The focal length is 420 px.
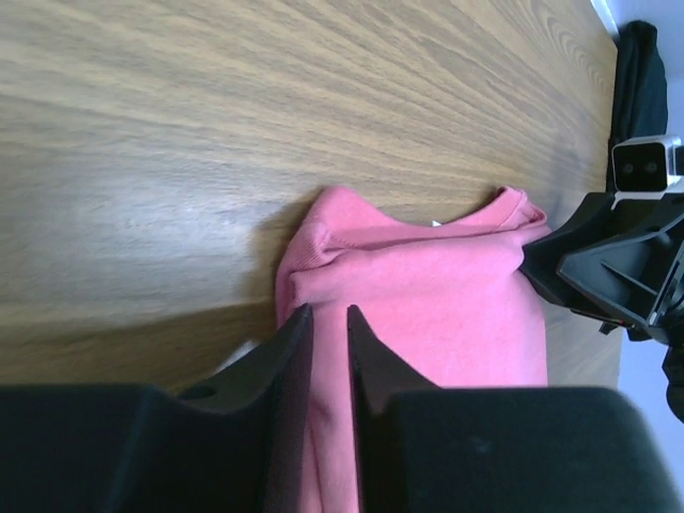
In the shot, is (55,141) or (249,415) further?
(55,141)

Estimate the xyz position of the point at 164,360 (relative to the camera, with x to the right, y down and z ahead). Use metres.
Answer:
(-0.054, 0.030, 0.124)

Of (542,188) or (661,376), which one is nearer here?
(542,188)

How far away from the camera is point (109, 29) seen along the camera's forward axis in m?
0.107

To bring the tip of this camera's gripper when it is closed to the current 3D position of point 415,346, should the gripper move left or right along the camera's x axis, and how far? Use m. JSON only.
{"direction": "right", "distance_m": 0.041}

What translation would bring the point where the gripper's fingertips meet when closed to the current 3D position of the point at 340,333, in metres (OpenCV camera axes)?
(0.005, 0.010, 0.016)

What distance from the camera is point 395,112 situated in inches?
7.72

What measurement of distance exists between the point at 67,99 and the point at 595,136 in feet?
1.660

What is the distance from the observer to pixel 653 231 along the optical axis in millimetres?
283

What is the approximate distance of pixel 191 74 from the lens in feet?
0.405

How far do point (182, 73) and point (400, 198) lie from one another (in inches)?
4.47

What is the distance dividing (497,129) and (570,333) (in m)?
0.276

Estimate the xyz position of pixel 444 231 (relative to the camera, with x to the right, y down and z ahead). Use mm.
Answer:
(55, -17, 230)

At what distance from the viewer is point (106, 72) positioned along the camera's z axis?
0.107 meters

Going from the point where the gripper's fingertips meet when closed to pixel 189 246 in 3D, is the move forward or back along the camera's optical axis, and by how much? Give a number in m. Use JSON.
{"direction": "back", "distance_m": 0.022}

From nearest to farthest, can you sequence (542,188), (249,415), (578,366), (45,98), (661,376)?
(249,415)
(45,98)
(542,188)
(578,366)
(661,376)

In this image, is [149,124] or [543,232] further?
[543,232]

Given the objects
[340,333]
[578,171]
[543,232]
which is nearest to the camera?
[340,333]

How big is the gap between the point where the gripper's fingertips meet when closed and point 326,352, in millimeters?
20

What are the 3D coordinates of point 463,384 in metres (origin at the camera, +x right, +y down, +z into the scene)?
(0.069, 0.071, 0.241)

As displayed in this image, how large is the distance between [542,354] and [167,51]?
334 mm

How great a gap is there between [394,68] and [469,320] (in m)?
0.143

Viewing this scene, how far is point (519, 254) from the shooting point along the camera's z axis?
0.923 ft

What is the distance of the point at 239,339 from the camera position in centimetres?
14.3

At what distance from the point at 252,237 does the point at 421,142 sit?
11.2cm

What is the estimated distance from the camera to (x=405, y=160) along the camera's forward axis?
0.204 metres

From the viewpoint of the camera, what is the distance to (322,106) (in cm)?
16.2
